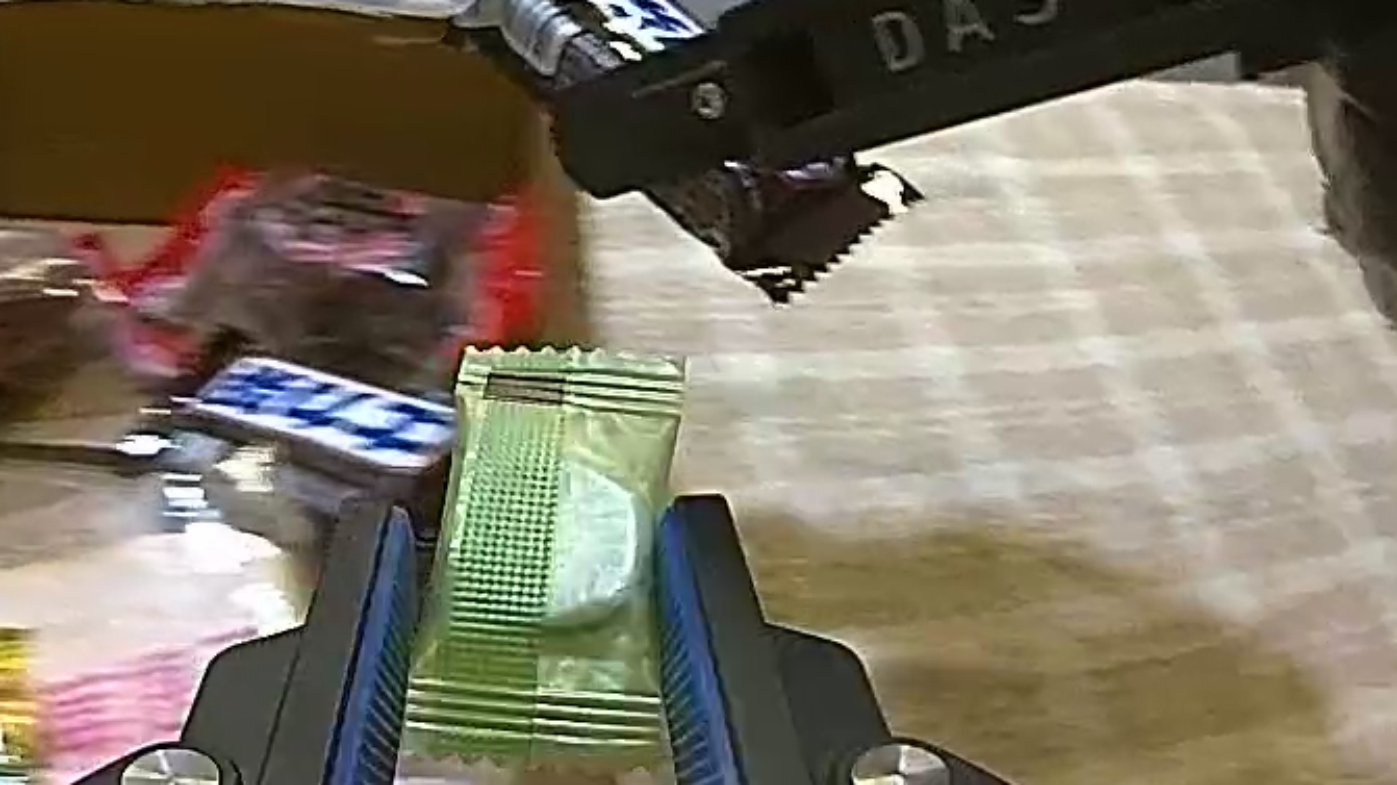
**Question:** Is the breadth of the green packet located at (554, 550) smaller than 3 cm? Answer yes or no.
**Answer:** yes

